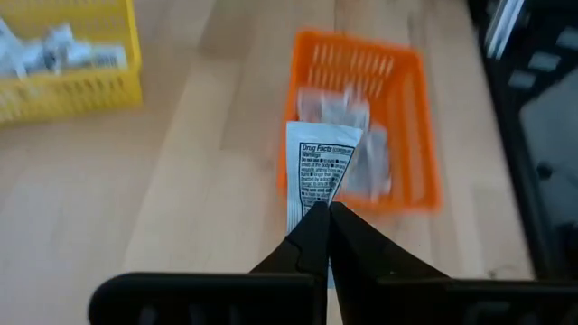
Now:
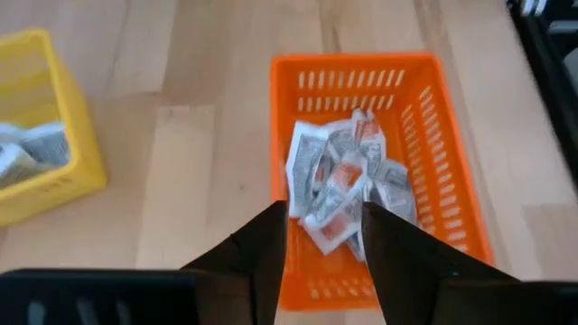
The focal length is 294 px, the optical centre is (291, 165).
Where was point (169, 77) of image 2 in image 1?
[206, 38]
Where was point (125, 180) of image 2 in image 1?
[157, 105]
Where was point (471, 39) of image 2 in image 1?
[447, 62]
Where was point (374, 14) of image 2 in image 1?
[376, 29]
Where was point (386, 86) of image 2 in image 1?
[379, 72]
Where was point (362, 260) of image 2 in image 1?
[340, 196]
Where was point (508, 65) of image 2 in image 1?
[472, 86]
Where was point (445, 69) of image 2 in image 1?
[424, 79]
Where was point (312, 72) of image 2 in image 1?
[325, 48]
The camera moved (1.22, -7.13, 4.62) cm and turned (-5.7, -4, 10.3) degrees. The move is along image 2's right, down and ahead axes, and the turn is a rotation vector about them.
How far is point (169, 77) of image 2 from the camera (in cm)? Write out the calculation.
In image 1: (206, 38)
Lens distortion: small
Corrected for the turn = (206, 38) rotated by (5.7, 4, -10.3) degrees = (200, 21)
Shift in y = 21 - 77 = -56 px
Pixels from centre = 21 - 165 = -144 px
Depth = (focal length · move down - pixels from centre · move ahead) / shift = (294 · (-7.13) - (-144) · 4.62) / (-56) = (-2096.22 - (-665.28)) / (-56) = -1430.94 / (-56) = 25.6 cm
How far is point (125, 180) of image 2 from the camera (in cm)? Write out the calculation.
In image 1: (157, 105)
Lens distortion: small
Corrected for the turn = (157, 105) rotated by (5.7, 4, -10.3) degrees = (167, 99)
Shift in y = 99 - 180 = -81 px
Pixels from centre = 99 - 165 = -66 px
Depth = (focal length · move down - pixels from centre · move ahead) / shift = (294 · (-7.13) - (-66) · 4.62) / (-81) = (-2096.22 - (-304.92)) / (-81) = -1791.3 / (-81) = 22.1 cm
